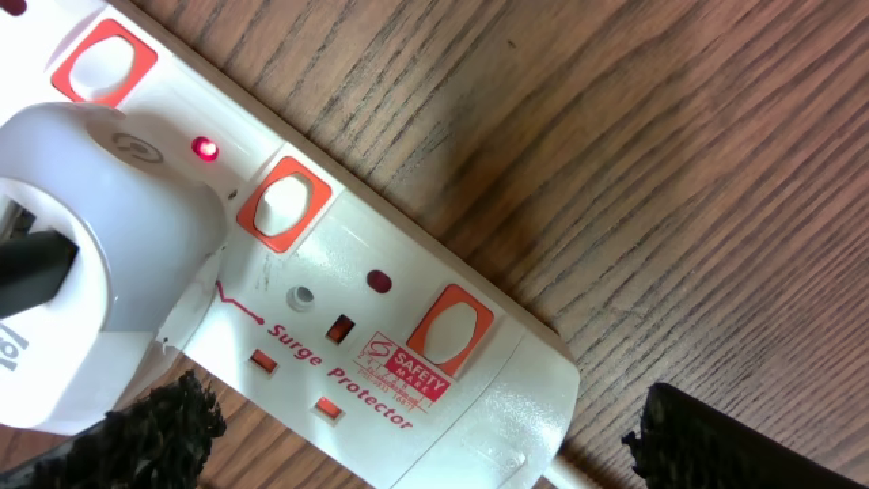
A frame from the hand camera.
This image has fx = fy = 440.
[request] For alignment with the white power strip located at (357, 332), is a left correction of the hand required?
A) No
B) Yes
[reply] B
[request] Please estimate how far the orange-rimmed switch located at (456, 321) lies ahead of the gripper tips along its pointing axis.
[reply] 2.7 cm.
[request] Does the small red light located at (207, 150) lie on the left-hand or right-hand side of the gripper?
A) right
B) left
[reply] B
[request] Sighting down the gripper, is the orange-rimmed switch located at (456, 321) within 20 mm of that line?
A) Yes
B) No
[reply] A
